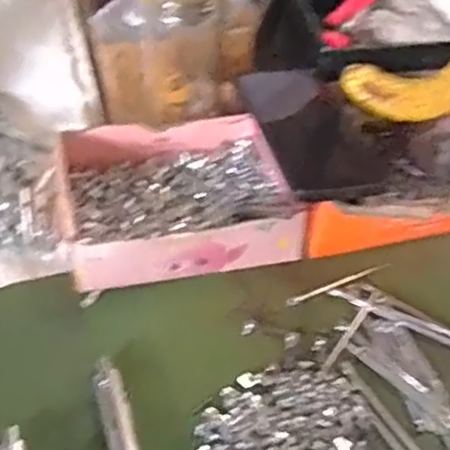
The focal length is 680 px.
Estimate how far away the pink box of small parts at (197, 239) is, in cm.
53.4
